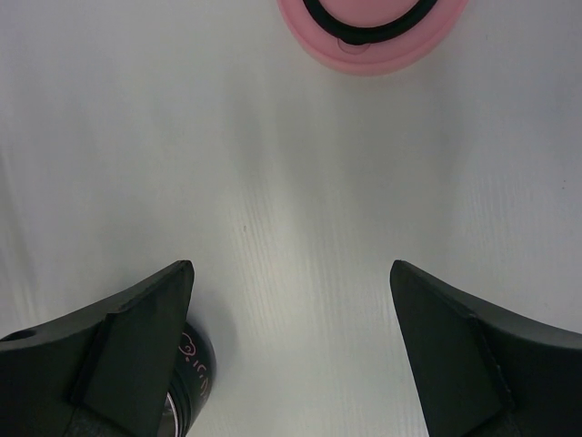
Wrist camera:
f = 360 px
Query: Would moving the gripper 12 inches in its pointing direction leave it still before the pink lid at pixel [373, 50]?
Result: no
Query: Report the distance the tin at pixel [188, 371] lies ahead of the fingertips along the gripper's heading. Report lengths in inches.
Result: 0.4 inches
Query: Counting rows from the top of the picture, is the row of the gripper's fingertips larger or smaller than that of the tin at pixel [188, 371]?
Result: smaller
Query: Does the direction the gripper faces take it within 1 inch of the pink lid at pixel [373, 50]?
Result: no
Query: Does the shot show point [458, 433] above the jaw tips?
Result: no
